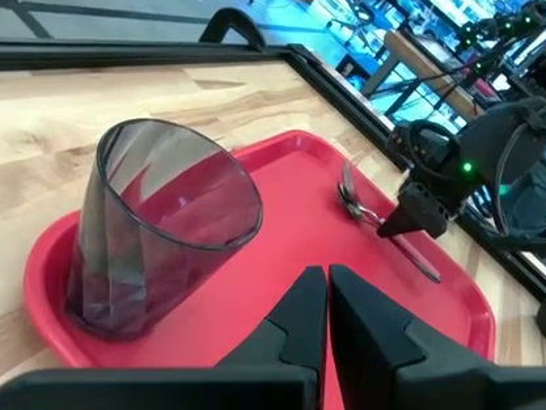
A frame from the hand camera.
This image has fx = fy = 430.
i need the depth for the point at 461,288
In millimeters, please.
It's roughly 545mm from the lens.
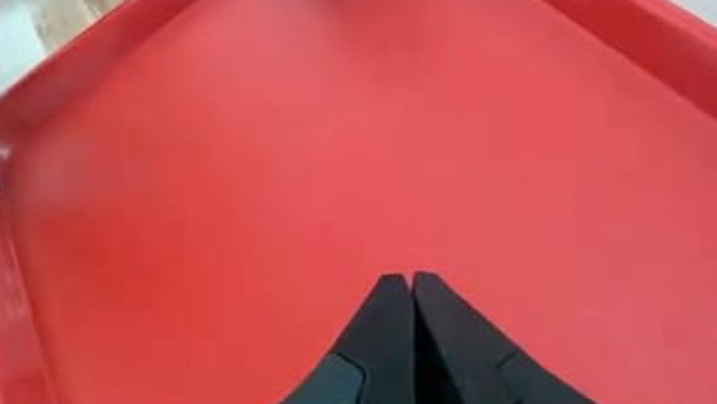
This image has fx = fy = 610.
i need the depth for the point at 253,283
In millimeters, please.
It's roughly 278mm from the lens.
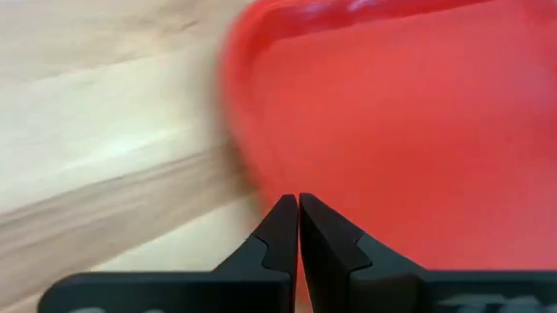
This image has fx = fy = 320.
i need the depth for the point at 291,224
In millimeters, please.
It's roughly 81mm from the lens.
